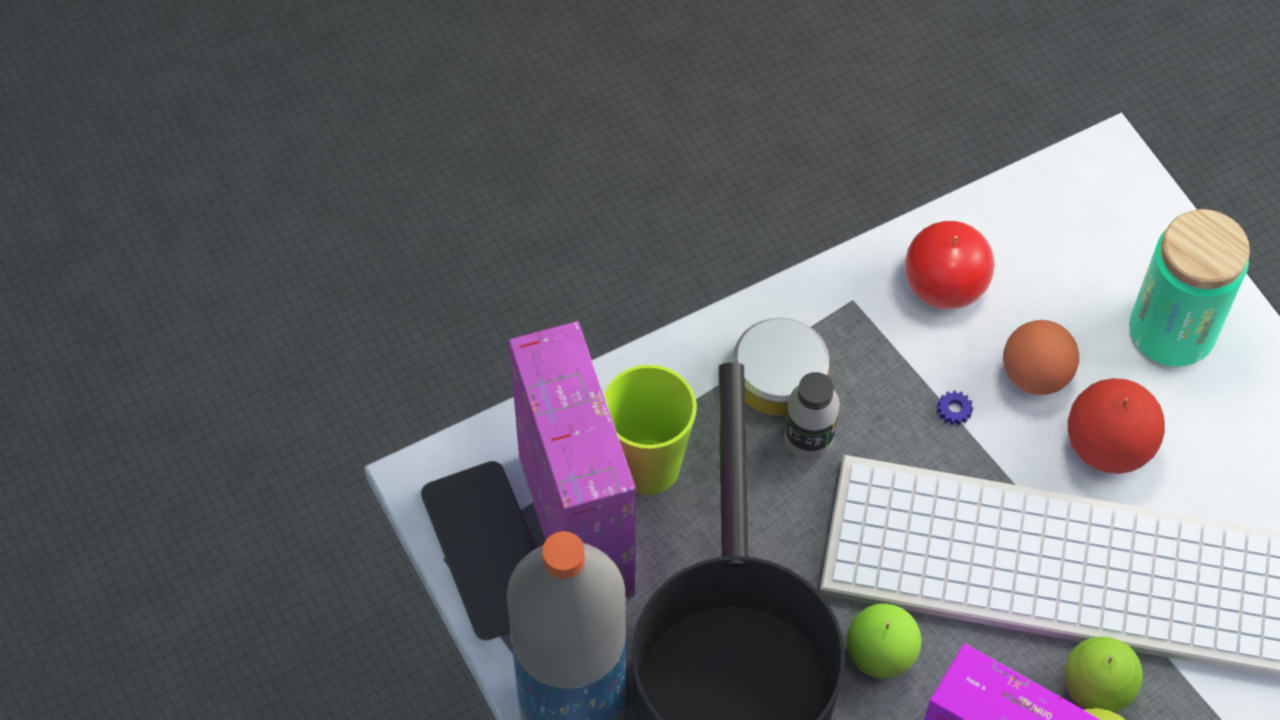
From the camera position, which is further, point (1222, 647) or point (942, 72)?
point (942, 72)

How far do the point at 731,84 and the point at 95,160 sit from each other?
0.877 metres

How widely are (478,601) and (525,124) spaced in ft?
4.487

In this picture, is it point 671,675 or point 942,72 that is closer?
point 671,675

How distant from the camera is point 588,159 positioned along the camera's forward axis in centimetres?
324.7

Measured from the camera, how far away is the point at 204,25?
3354mm

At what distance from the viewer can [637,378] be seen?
2.014 m

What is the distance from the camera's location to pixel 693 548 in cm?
204.7

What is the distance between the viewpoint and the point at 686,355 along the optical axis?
84.25 inches

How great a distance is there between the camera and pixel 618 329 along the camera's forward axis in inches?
122.73

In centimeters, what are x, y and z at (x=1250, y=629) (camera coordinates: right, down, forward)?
(51.1, 22.5, 199.4)

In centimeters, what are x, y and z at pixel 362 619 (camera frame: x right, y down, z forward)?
(-33.9, 31.7, 291.6)

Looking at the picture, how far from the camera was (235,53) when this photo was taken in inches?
131.13

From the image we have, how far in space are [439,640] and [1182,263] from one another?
1209mm

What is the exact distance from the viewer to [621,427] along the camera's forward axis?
6.747 ft

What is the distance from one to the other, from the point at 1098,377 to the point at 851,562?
0.298 metres

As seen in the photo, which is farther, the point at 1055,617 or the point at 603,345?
the point at 603,345

